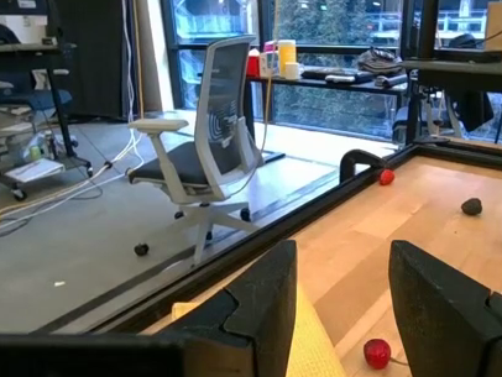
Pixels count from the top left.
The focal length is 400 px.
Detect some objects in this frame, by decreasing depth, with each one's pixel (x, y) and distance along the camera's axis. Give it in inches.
- cardboard box: [270, 67]; 94.7 in
- yellow bottle: [286, 47]; 93.6 in
- black standing desk: [399, 90]; 80.1 in
- gray office chair: [221, 157]; 73.3 in
- red cherry: [376, 352]; 12.3 in

